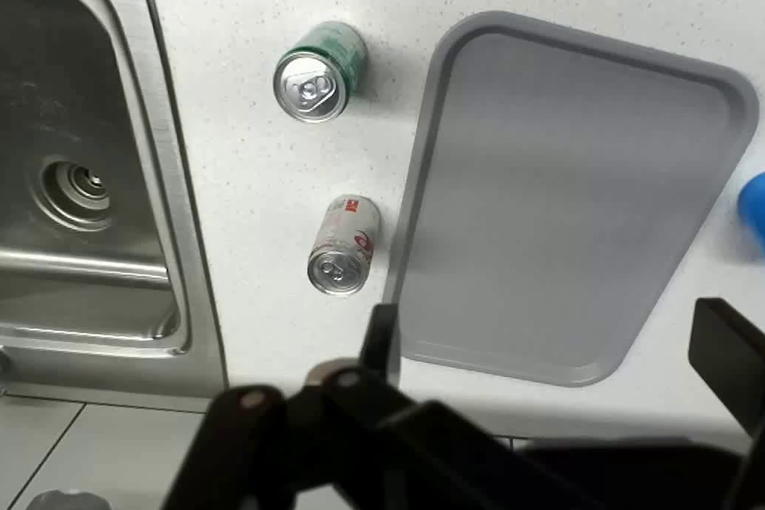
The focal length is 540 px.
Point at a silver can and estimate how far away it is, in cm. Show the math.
Location: (344, 246)
Edge pixels: (316, 235), (373, 255)
Size in pixels = √((373 − 316)² + (255 − 235)²) = 60 px
Actual size ≈ 5.6 cm
Depth = focal length × actual size ÷ size in pixels = 540 × 5.6 ÷ 60 = 50.4 cm
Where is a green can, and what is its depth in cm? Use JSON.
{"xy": [323, 70], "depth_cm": 39.4}
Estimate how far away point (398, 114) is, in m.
0.517
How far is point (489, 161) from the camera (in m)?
0.537
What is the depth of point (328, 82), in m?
0.398
